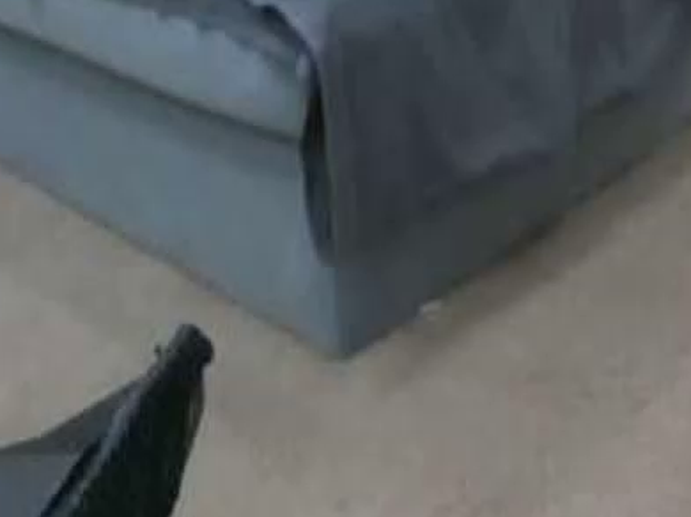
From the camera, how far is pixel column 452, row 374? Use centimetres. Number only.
80.3
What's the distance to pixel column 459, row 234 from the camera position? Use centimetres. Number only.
89.5
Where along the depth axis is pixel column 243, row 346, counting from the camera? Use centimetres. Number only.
89.4
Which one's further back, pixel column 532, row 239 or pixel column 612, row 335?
pixel column 532, row 239
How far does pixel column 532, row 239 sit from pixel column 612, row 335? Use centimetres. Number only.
19.3
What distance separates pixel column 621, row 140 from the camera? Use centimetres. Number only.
106.9
